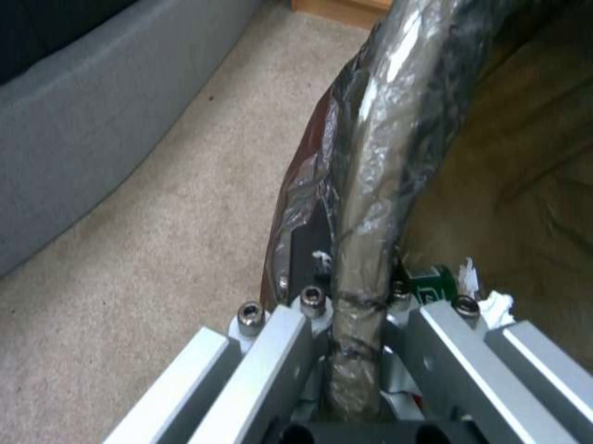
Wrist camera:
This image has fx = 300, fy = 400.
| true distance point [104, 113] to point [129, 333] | 0.250 meters |
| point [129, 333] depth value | 0.387 meters |
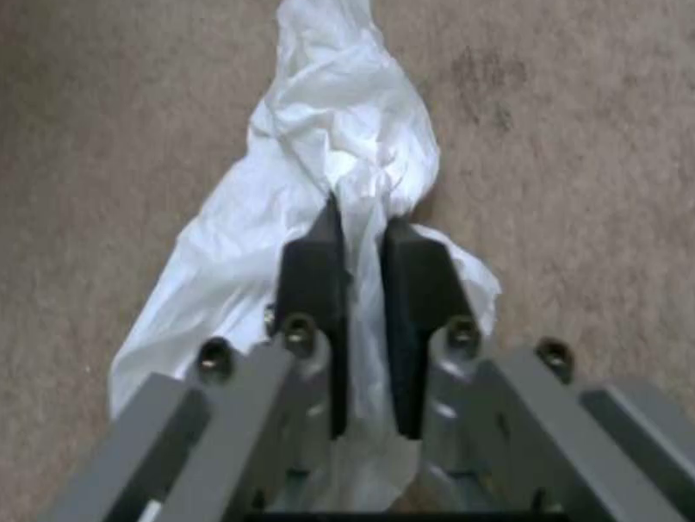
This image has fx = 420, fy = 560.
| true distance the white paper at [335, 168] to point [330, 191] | 0.006 meters |
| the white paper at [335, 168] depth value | 0.134 meters |
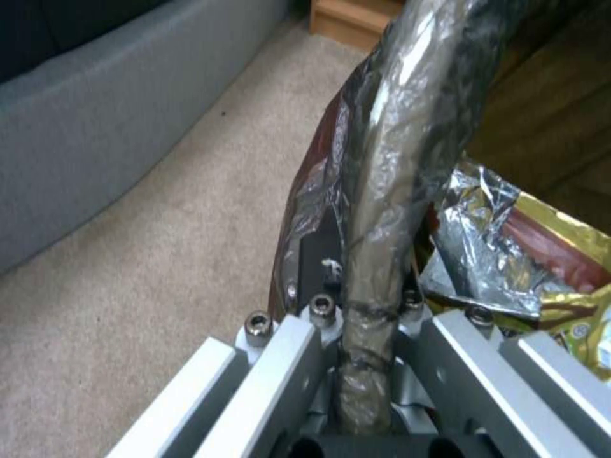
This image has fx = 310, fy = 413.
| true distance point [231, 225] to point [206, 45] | 0.285 meters |
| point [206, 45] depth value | 0.588 meters |
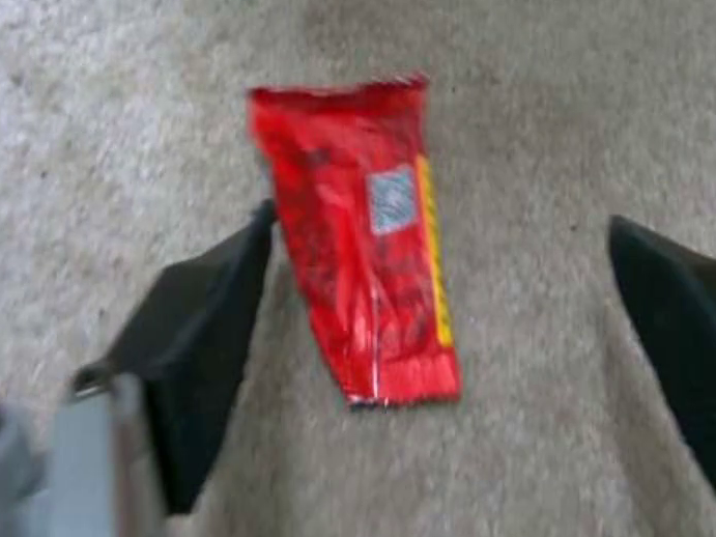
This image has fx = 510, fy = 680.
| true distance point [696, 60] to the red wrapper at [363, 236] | 0.147 meters |
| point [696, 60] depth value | 0.181 meters |
